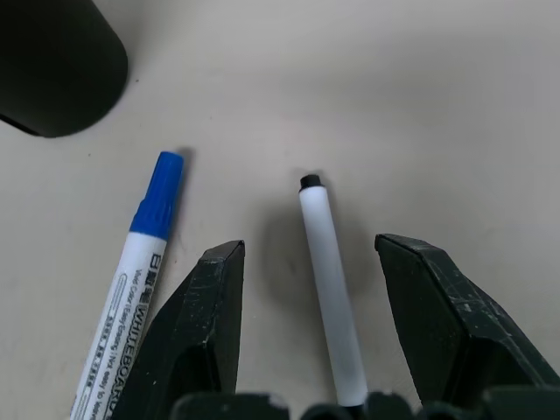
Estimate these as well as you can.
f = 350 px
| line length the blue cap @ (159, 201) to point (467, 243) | 10.9 centimeters. |
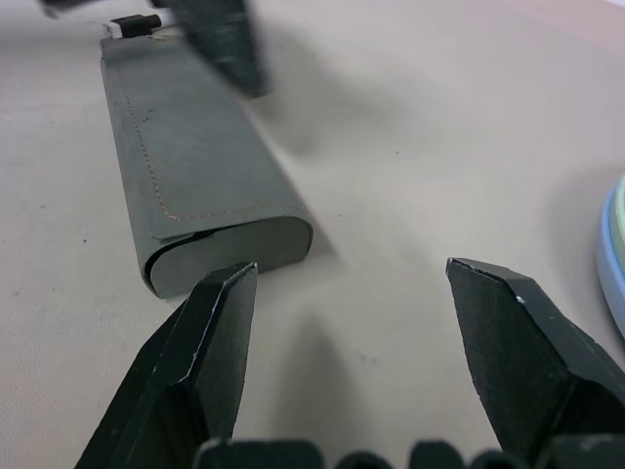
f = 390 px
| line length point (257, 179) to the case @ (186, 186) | 2.6 centimeters. |
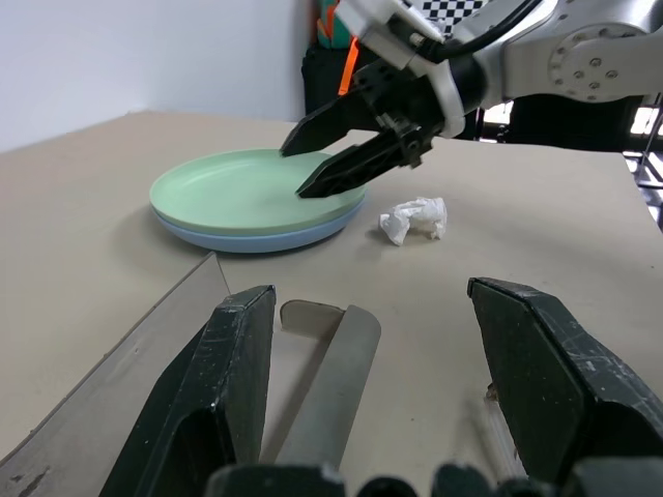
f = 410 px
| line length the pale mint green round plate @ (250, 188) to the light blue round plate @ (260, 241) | 12.0 centimeters. |
